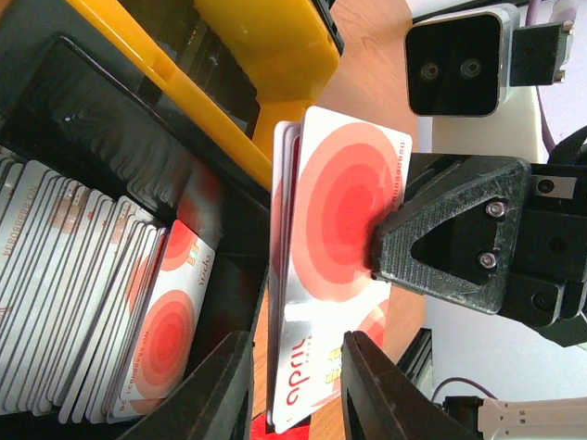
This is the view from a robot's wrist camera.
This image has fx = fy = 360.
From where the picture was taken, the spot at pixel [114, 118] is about 0.114 m away.
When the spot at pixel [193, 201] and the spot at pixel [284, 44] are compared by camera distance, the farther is the spot at pixel [284, 44].
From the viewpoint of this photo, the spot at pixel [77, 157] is 0.142 m away.
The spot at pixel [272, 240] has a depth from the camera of 0.093 m.
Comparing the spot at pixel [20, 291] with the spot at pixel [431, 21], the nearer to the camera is the spot at pixel [20, 291].
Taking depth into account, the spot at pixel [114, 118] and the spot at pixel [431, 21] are 0.135 m apart.
